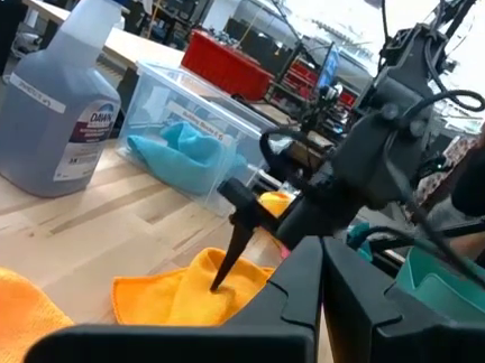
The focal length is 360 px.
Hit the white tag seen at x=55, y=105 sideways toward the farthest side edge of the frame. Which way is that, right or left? right
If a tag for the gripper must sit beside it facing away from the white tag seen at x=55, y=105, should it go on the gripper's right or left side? right
